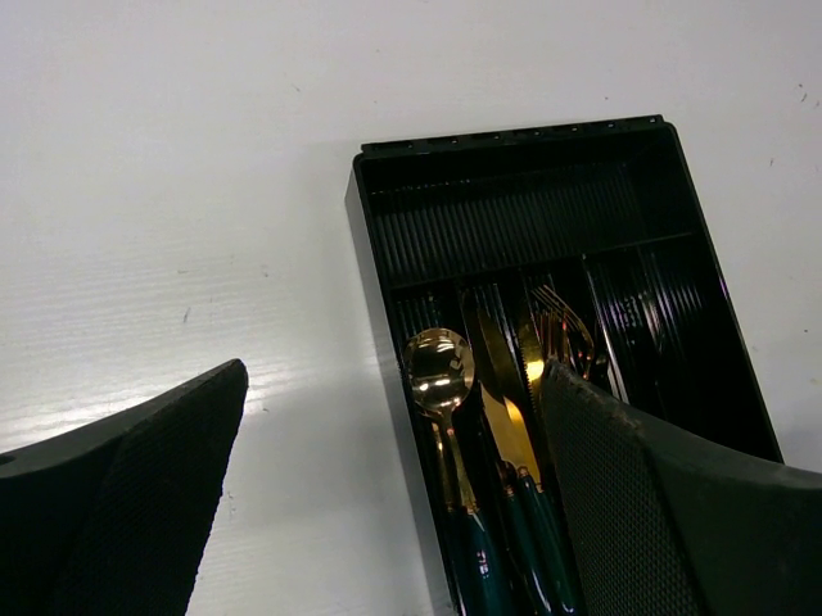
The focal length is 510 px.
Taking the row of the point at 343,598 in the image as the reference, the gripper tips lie above it.
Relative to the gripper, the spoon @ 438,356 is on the right.
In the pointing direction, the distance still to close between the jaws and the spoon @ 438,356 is 7 centimeters.
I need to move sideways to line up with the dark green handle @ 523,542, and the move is 7 centimeters to the right.
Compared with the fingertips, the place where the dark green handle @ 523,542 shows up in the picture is lower.
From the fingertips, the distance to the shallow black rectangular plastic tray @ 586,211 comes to 25 centimeters.
